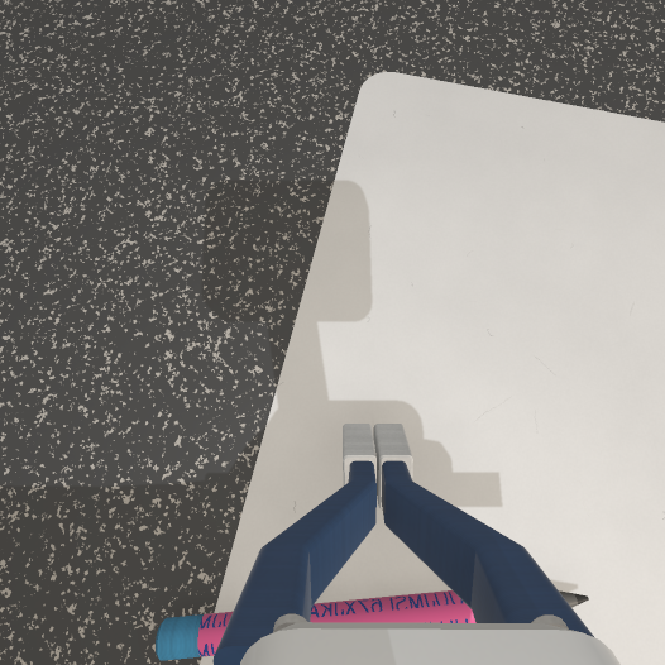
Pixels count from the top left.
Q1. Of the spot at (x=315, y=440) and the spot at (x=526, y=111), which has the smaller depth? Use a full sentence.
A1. Measured from the camera, the closer of the spot at (x=315, y=440) and the spot at (x=526, y=111) is the spot at (x=315, y=440).

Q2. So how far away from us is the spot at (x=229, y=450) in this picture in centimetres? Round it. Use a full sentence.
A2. Along the camera's viewing axis, the spot at (x=229, y=450) is 14 cm out.

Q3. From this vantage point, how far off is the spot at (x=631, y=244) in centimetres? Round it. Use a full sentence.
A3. Measured from the camera, the spot at (x=631, y=244) is 16 cm away.

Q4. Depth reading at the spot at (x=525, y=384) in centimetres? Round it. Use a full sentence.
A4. The estimated depth of the spot at (x=525, y=384) from the camera is 15 cm.

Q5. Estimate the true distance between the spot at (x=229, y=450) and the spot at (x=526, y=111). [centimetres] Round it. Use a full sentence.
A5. The segment joining the spot at (x=229, y=450) and the spot at (x=526, y=111) has a length of 18 cm.

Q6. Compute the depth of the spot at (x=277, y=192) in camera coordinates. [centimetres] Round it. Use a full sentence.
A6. From the viewpoint of this photo, the spot at (x=277, y=192) is 16 cm away.

